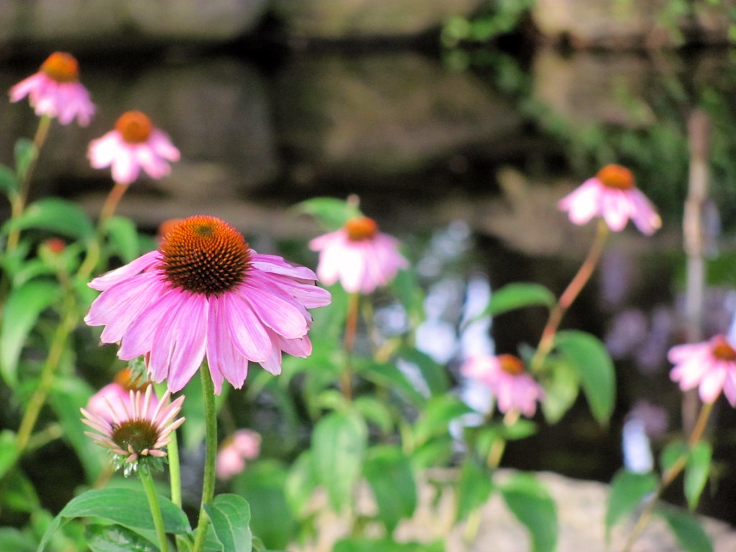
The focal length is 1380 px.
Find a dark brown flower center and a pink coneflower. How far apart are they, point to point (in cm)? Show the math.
Dark brown flower center: at (205, 255), depth ≈ 56.1 cm
Pink coneflower: at (206, 306), depth ≈ 56.2 cm
Gap across the image ≈ 2.1 cm
Depth gap = 56.2 - 56.1 = 0.1 cm
Straight-line distance = √(gap across the image² + depth gap²) = √(2.1² + 0.1²) = 2.1 cm
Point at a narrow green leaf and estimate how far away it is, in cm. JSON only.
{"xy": [339, 454], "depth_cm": 88.0}
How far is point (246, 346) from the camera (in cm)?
55.2
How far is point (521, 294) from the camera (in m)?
0.942
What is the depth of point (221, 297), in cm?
56.6
